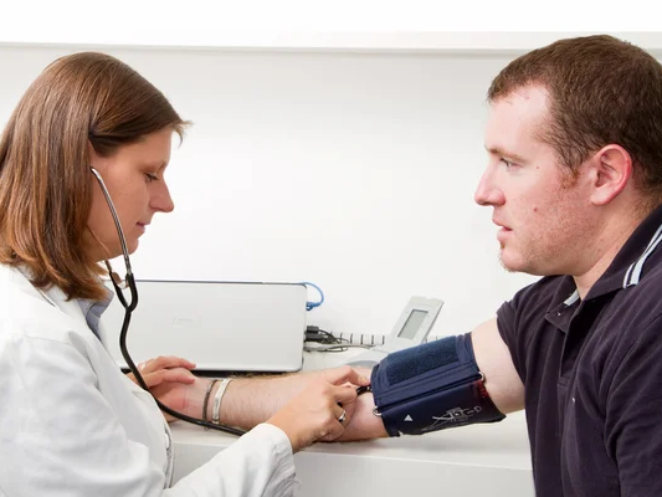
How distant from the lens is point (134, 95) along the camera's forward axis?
1009 mm

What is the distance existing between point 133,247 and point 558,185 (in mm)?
556

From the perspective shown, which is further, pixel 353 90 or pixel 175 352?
pixel 353 90

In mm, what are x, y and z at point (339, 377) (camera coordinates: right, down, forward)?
(14, 204, 1299)

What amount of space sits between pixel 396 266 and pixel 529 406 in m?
0.75

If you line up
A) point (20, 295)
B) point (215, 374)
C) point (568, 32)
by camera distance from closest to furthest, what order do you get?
point (20, 295), point (215, 374), point (568, 32)

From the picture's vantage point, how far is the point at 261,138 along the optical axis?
1.84m

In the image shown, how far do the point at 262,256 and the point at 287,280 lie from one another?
0.26 feet

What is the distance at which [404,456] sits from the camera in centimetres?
114

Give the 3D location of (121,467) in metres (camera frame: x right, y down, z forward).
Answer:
(-0.23, 0.24, 0.88)

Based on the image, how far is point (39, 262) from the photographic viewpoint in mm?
933

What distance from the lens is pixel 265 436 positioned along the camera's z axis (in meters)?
1.04

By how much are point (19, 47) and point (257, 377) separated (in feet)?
3.24

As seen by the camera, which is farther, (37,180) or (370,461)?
(370,461)

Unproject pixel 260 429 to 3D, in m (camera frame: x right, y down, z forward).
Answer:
(-0.09, 0.23, 1.06)

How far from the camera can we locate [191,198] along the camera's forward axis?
186 centimetres

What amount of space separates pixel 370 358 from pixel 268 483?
0.52 metres

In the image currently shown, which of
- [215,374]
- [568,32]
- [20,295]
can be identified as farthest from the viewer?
[568,32]

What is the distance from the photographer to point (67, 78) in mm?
978

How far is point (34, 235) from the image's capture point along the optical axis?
3.08ft

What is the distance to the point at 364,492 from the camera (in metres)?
1.13

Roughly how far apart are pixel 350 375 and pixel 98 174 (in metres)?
0.55

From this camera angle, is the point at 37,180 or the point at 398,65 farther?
the point at 398,65
